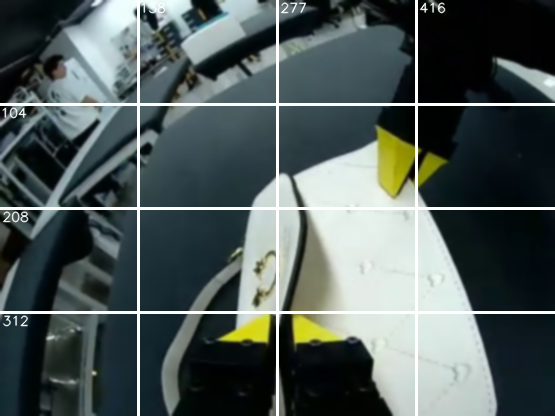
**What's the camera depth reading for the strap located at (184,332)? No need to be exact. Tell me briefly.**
The strap located at (184,332) sits about 9 inches away.

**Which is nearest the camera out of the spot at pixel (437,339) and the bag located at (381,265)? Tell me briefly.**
That would be the spot at pixel (437,339).

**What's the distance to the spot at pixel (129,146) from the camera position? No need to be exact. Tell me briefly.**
Around 38 inches.

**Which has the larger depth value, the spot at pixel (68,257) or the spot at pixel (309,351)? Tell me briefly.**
the spot at pixel (68,257)

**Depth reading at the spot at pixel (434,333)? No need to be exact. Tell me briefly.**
4 inches.

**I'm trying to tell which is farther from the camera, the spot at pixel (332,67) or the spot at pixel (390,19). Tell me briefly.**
The spot at pixel (332,67) is farther.

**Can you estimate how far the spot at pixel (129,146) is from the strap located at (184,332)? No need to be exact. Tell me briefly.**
My estimate is 39 inches.

